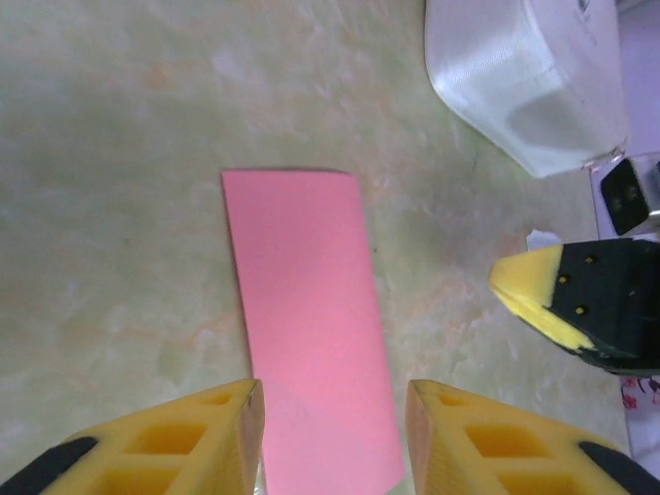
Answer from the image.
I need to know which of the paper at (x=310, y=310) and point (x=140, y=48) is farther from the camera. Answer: the paper at (x=310, y=310)
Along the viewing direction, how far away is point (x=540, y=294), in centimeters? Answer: 21.3 centimeters
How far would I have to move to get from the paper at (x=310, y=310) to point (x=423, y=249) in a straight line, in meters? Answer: 0.122 meters
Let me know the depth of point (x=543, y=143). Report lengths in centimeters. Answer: 40.8 centimeters
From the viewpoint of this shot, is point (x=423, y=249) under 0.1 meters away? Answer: no
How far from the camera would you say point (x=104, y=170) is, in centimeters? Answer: 17.3 centimeters
